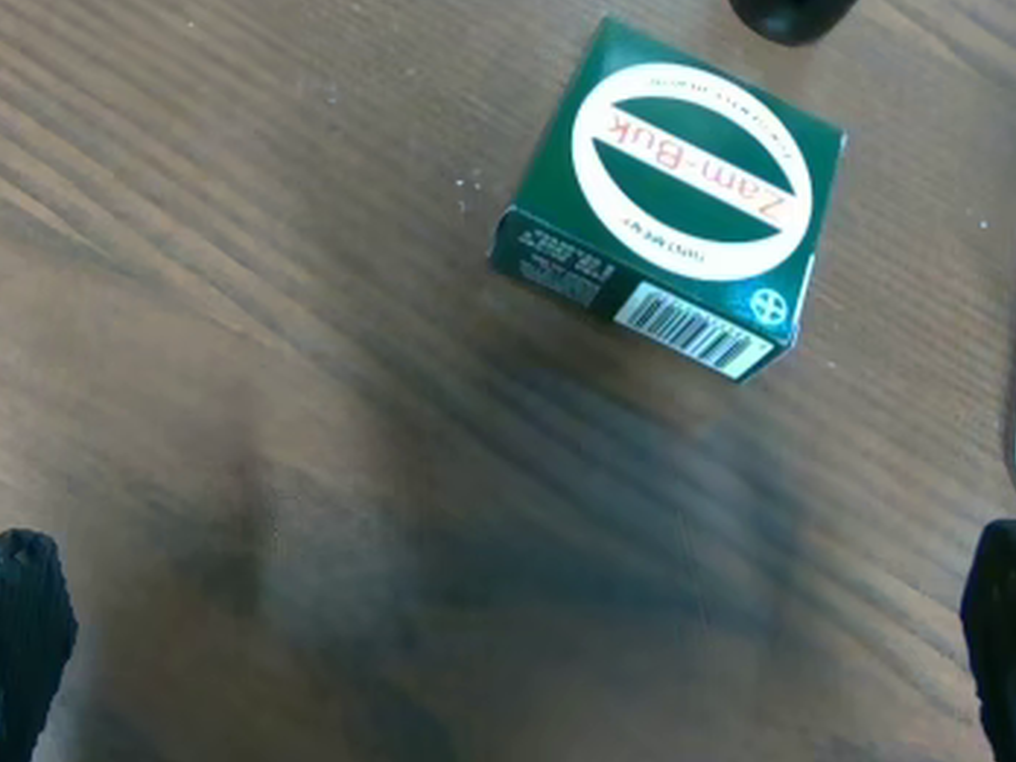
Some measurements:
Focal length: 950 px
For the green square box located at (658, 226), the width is 0.064 metres.
